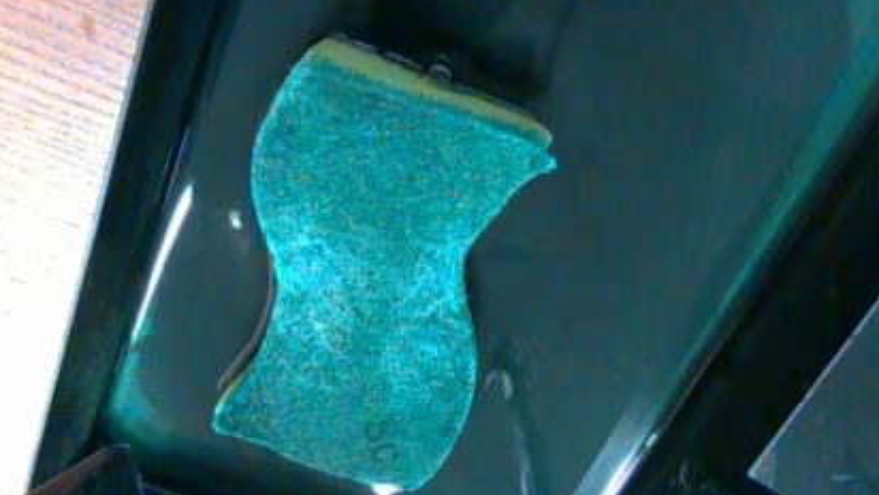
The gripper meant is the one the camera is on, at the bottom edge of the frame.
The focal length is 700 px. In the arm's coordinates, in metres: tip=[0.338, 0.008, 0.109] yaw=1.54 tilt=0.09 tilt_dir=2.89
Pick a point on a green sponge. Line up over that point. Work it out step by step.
Green sponge: at (395, 156)
Where the gripper would land: (399, 278)
Offset right in the picture ≈ -0.001 m
Offset up in the picture ≈ 0.029 m
Picture right, in the arm's axes = (cos(yaw), sin(yaw)) = (cos(1.54), sin(1.54)) = (0.031, 1.000)
Picture up, in the arm's axes = (-sin(yaw), cos(yaw)) = (-1.000, 0.031)
Move = offset right × picture right + offset up × picture up = -0.001 × (0.031, 1.000) + 0.029 × (-1.000, 0.031) = (-0.029, 0.000) m
New position = tip + move = (0.338, 0.008) + (-0.029, 0.000) = (0.309, 0.008) m
Distance to move = √((-0.029)² + 0.000²) = 0.029 m
Already lined up (within 0.02 m)? 0.029 ≥ 0.02, so no
